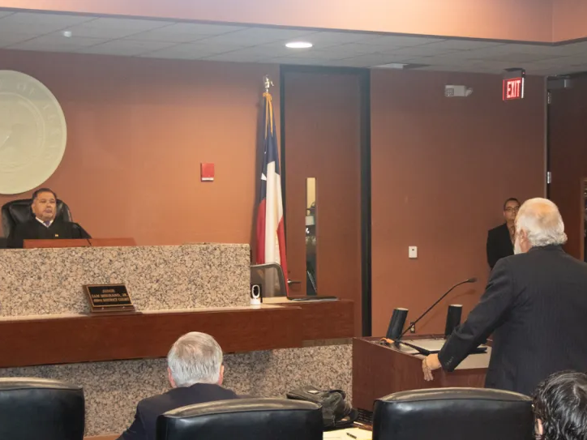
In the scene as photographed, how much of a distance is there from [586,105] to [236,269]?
200 inches

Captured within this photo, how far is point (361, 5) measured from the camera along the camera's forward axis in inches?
265

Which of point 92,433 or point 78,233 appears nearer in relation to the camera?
point 92,433

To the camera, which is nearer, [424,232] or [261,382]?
[261,382]

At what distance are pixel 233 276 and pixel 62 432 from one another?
111 inches

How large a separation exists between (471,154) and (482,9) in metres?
2.52

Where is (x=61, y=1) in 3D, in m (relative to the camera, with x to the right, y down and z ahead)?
(-1.35, -1.28, 5.88)

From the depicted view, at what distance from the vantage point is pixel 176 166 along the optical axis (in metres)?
8.05

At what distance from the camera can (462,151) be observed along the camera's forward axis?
940 centimetres

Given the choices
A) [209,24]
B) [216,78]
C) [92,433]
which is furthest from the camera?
[216,78]

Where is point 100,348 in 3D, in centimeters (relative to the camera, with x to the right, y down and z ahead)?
(-97, 65, 508)

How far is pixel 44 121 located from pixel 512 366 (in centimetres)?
482

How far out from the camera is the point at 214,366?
3.04 m

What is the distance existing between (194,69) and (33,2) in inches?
93.4

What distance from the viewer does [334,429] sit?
151 inches

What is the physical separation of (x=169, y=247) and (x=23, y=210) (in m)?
2.05

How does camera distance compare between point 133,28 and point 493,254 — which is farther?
point 493,254

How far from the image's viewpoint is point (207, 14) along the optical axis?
6.28 metres

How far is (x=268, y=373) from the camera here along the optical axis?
5.60 meters

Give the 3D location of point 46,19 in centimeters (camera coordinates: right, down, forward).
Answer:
(-151, -123, 615)

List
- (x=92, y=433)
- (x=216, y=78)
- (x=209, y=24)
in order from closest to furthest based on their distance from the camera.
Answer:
(x=92, y=433) < (x=209, y=24) < (x=216, y=78)

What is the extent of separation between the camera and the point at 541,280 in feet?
12.1

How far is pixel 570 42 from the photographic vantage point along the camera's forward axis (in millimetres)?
7377
